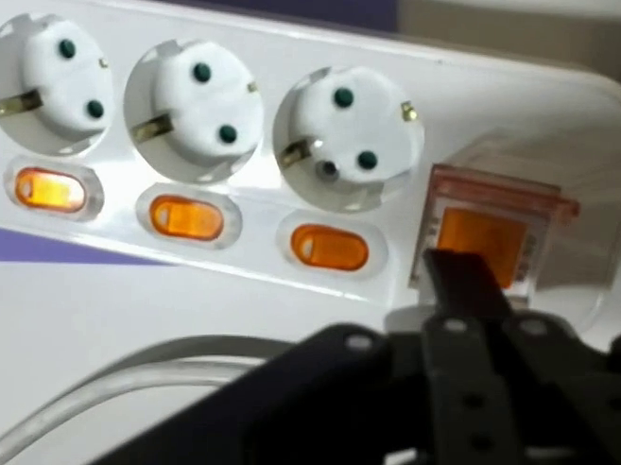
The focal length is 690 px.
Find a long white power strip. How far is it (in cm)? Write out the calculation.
Position in the image: (158, 130)
Edge pixels: (151, 258), (192, 9)
Apparent size = √((192 - 151)² + (258 - 9)²) = 252 px
Physical size ≈ 7.3 cm
Distance from the camera = focal length · physical size / apparent size = 690 · 7.3 / 252 = 20.0 cm
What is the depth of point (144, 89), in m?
0.195
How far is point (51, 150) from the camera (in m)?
0.202
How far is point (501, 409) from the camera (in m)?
0.096
